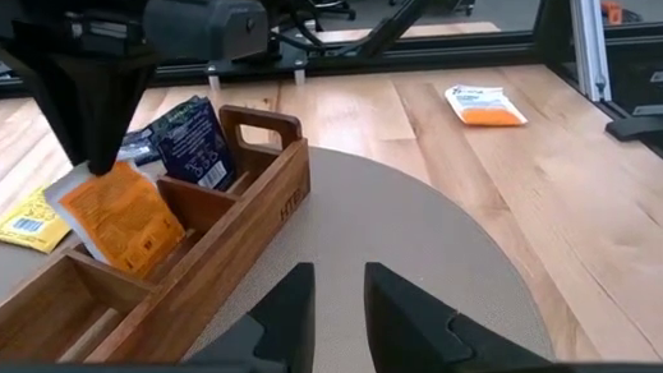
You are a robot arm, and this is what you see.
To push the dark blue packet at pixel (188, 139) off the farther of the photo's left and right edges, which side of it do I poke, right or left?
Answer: Left
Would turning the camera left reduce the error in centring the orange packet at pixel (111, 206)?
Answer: Yes
